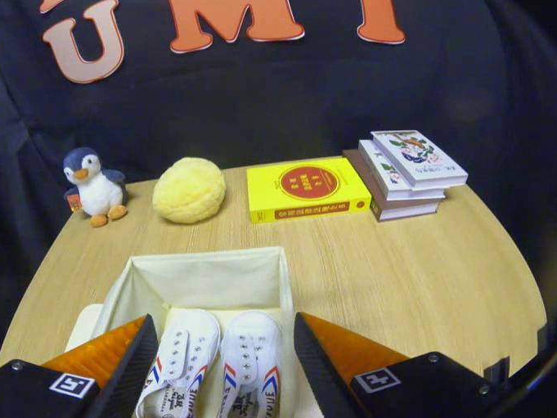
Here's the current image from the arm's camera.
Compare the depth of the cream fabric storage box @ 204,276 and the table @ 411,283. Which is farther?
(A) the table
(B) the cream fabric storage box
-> A
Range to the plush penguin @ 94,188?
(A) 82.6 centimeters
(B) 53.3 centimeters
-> B
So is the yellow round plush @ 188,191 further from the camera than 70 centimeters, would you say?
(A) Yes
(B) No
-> B
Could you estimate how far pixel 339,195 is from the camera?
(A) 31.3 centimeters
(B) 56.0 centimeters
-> B
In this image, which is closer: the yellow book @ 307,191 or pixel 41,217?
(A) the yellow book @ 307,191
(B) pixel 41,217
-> A
